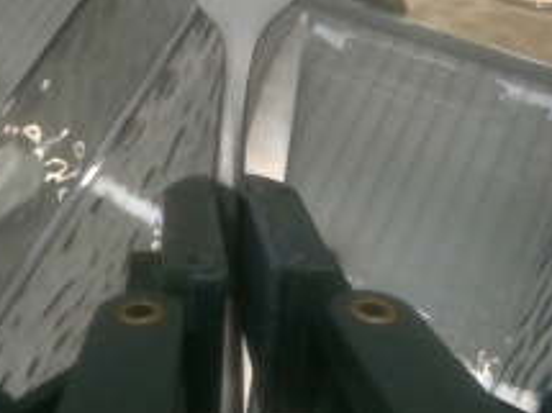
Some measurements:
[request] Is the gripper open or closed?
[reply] Closed around a metal handle
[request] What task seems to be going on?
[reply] Picking up or placing cutlery
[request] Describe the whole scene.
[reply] A dark gripper with two fingers holds a slim metal utensil over what looks like a clear or grey plastic tray with compartments. Another flat, shiny metal piece lies just beside the utensil. The tray has a ribbed area on the right and dark streaks on the left, with a bit of tan surface at the top right.
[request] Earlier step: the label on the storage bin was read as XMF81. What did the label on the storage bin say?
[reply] The storage bin's label said XMF81.
[request] From the camera, how far is the spot @ (242, 29)?
[reply] Roughly 5.1 inches.
